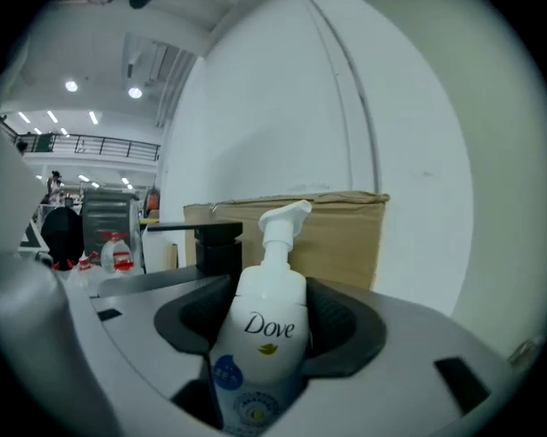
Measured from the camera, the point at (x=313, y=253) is 134 millimetres away.
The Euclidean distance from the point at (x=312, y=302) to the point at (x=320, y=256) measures 57 millimetres.
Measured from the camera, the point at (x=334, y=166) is 151 millimetres away.
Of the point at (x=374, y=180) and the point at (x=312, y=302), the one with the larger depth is the point at (x=374, y=180).
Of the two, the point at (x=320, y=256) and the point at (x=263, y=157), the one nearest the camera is the point at (x=320, y=256).
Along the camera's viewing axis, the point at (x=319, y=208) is 129 millimetres out.
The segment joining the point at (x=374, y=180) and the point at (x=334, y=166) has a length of 54 millimetres.
